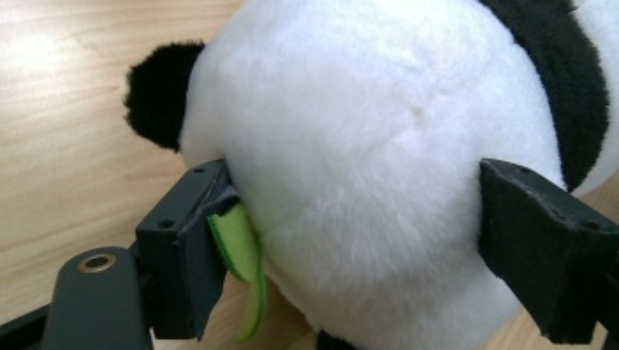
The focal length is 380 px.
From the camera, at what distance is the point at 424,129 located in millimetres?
103

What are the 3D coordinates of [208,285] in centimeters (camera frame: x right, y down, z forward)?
(-2.1, 2.3, 8.0)

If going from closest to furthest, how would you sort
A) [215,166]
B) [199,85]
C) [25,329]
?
[25,329] → [215,166] → [199,85]

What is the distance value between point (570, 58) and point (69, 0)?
0.27 m

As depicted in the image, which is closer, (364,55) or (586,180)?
(364,55)

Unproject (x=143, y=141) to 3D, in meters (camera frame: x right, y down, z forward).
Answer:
(-0.080, -0.016, 0.184)

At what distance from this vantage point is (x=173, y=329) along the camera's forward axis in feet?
0.24

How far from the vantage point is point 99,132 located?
18.0cm

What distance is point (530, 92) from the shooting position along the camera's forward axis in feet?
0.38

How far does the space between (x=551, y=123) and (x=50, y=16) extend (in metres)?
0.26

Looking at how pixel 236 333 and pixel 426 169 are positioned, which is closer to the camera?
pixel 426 169

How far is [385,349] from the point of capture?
0.364 feet

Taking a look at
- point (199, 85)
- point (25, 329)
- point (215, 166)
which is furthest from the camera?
point (199, 85)

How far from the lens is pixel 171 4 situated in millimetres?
272

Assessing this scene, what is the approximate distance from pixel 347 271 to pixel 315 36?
6.6 centimetres

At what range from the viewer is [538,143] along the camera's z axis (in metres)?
0.12

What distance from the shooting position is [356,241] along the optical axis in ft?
0.33

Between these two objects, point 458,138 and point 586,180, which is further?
point 586,180

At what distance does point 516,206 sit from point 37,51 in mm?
232

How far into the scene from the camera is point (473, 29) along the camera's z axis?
0.11m

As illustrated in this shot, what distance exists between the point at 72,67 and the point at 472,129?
199 mm

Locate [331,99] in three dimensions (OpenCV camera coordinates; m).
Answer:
(0.006, -0.020, 0.102)

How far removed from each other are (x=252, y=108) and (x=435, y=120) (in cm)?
5.1
